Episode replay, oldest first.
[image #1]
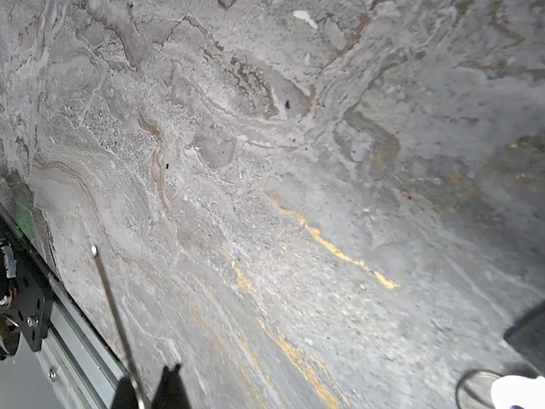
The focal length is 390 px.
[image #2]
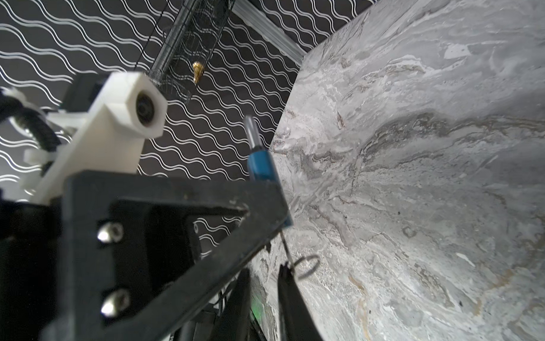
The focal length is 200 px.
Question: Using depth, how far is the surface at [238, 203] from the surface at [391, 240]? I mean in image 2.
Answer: roughly 24.4cm

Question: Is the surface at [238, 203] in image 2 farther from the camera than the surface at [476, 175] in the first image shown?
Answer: no

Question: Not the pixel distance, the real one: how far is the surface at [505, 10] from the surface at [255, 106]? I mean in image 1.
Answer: roughly 9.6cm

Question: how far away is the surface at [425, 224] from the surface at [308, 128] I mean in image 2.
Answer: roughly 33.0cm

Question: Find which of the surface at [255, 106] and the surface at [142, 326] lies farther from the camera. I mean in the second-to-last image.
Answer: the surface at [142, 326]

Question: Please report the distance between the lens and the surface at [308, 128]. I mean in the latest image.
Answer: roughly 50.7cm

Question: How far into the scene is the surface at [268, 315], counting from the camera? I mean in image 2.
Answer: roughly 37.8cm

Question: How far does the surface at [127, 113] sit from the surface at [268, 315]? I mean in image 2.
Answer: roughly 39.7cm

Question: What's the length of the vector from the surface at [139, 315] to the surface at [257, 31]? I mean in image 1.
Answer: roughly 19.0cm

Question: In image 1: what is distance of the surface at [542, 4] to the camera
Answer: roughly 14.6cm

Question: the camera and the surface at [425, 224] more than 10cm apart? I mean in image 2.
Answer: yes

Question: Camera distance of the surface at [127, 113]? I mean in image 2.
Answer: roughly 10.9cm

